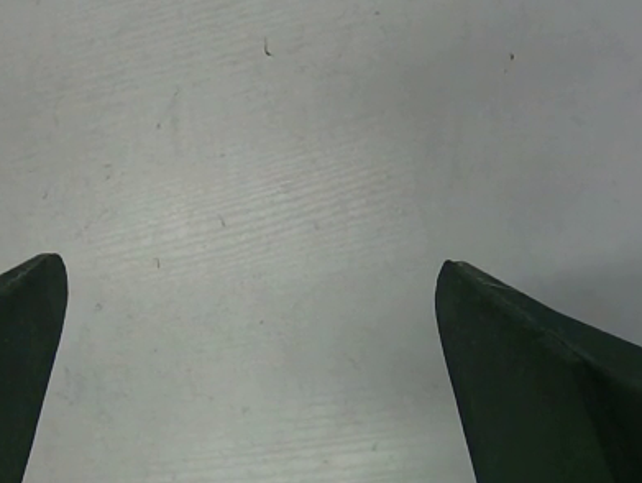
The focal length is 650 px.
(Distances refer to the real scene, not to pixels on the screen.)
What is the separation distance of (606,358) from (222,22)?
0.862 feet

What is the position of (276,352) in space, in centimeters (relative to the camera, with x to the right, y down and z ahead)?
(-2.1, 5.1, 30.4)

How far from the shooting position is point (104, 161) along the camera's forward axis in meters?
0.32

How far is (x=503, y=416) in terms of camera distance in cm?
11.5

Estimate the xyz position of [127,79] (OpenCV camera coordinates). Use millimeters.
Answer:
(-98, -82, 315)

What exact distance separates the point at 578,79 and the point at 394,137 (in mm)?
82

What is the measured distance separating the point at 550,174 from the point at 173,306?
7.19 inches

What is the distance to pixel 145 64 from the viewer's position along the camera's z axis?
31.3cm

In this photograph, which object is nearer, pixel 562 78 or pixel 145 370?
pixel 562 78

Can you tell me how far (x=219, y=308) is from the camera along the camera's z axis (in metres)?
0.31

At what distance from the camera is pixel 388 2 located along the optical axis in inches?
11.68

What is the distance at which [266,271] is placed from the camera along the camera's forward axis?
12.00 inches

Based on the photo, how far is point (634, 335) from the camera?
0.929ft

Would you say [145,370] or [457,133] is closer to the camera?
[457,133]

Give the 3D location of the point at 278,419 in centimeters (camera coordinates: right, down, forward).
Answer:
(-2.0, 8.2, 30.4)

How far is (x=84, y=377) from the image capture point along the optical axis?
0.32m

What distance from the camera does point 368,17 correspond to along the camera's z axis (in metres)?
0.30

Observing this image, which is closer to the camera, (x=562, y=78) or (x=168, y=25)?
(x=562, y=78)

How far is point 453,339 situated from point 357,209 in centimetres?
16.2

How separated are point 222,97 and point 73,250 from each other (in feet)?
0.35

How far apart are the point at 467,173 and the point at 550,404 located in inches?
8.06
